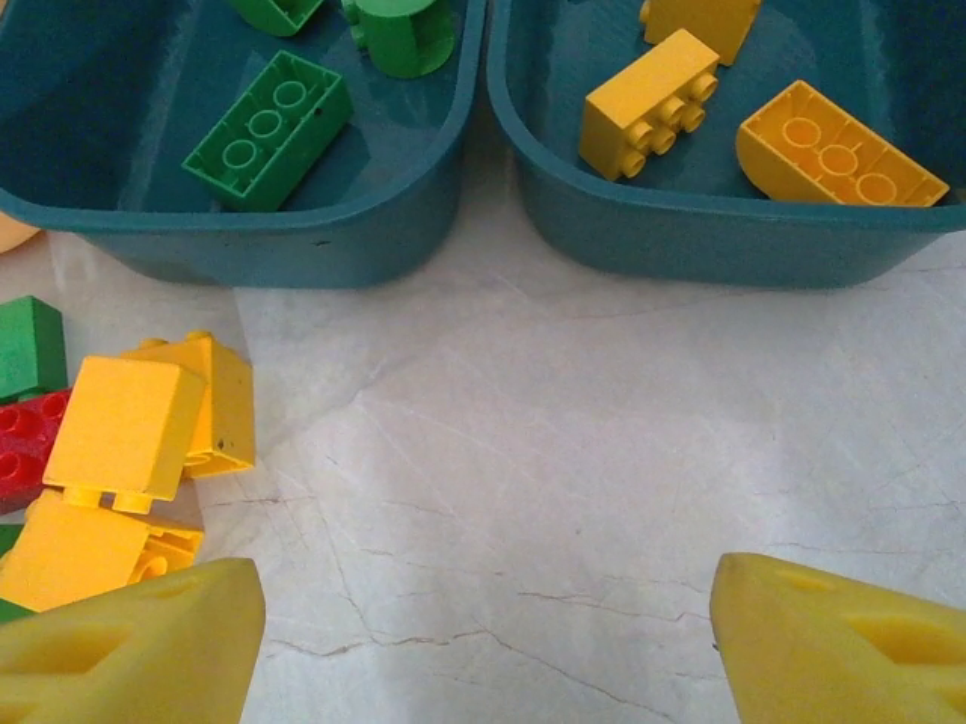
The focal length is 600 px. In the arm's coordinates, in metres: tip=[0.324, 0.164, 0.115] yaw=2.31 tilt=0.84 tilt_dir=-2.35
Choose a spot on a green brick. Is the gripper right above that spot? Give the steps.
Green brick: pixel (32, 325)
Where the gripper would land: (503, 593)
Error right in the image ≈ -0.171 m
Error up in the image ≈ 0.093 m
Image right, in the arm's axes = (cos(yaw), sin(yaw)) = (cos(2.31), sin(2.31)) = (-0.674, 0.739)
Image up, in the arm's axes = (-sin(yaw), cos(yaw)) = (-0.739, -0.674)
Move = error right · image right + error up · image up = -0.171 · (-0.674, 0.739) + 0.093 · (-0.739, -0.674) = (0.047, -0.189) m
Target = tip + move = (0.324, 0.164) + (0.047, -0.189) = (0.371, -0.025) m
Length of the move = √(0.047² + (-0.189)²) = 0.195 m
Lined up (within 0.02 m)? 0.195 ≥ 0.02, so no
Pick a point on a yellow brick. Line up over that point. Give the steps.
Yellow brick: pixel (636, 113)
Where the gripper would land: (503, 593)
Error right in the image ≈ 0.050 m
Error up in the image ≈ 0.155 m
Image right, in the arm's axes = (cos(yaw), sin(yaw)) = (cos(2.31), sin(2.31)) = (-0.674, 0.739)
Image up, in the arm's axes = (-sin(yaw), cos(yaw)) = (-0.739, -0.674)
Move = error right · image right + error up · image up = 0.050 · (-0.674, 0.739) + 0.155 · (-0.739, -0.674) = (-0.148, -0.068) m
Target = tip + move = (0.324, 0.164) + (-0.148, -0.068) = (0.176, 0.096) m
Length of the move = √((-0.148)² + (-0.068)²) = 0.163 m
Already lined up (within 0.02 m)? 0.163 ≥ 0.02, so no
